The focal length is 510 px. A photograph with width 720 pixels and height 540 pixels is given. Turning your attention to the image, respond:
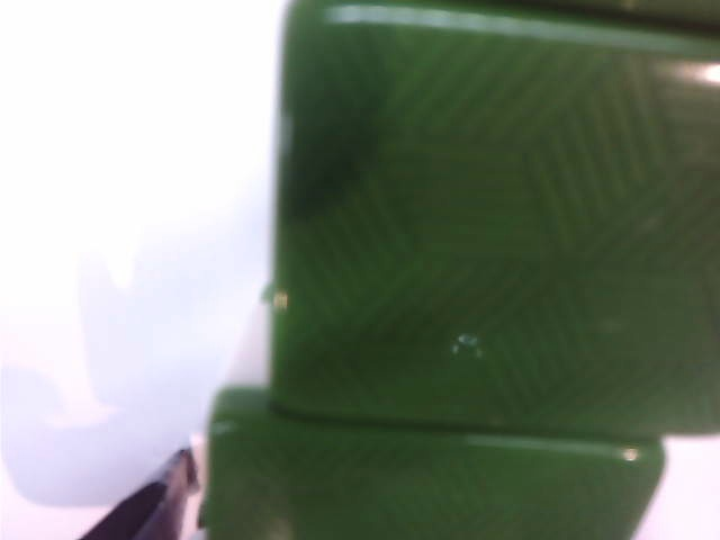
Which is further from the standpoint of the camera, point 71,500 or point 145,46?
point 71,500

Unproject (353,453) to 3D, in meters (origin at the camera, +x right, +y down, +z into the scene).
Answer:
(-0.002, 0.017, 0.049)

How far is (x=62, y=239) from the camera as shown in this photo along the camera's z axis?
82 mm

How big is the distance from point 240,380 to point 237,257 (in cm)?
2.6

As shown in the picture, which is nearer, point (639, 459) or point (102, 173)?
point (639, 459)

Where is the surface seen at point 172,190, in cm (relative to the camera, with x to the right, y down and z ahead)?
(-3.1, -1.3, 8.0)

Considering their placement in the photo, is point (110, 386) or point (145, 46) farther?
point (110, 386)

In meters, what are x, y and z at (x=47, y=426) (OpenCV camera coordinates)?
(-0.062, 0.030, 0.099)

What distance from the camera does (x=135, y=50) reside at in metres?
0.071

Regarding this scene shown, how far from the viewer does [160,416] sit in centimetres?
9.9

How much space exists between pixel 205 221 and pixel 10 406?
55mm

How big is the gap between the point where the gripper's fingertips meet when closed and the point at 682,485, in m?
0.081

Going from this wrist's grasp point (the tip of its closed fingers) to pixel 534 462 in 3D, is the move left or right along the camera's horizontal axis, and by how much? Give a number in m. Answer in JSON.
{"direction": "right", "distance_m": 0.026}

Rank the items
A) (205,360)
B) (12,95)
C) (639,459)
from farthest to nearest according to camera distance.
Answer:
(205,360), (12,95), (639,459)

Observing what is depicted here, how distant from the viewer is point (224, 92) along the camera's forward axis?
74mm

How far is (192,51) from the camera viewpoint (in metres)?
0.071

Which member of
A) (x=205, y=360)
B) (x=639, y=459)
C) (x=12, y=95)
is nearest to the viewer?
(x=639, y=459)

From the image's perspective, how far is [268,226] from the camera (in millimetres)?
83

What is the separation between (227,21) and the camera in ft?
0.228

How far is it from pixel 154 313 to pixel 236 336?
0.014m

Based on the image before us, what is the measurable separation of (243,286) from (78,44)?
4.2 centimetres

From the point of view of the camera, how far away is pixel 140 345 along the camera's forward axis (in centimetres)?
9.2

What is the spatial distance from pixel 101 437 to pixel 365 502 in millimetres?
72

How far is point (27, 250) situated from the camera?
8.3 centimetres

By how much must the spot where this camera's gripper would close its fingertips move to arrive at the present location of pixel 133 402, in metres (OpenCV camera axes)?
(-0.036, -0.013, 0.002)

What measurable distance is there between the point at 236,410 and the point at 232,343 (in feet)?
0.153
